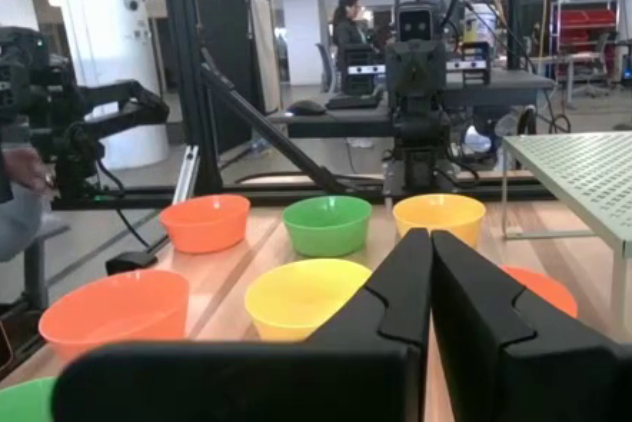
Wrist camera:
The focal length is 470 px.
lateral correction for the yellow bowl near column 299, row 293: left
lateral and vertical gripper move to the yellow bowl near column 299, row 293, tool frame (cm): left 9.6, down 21.5
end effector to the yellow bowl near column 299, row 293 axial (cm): 28.2
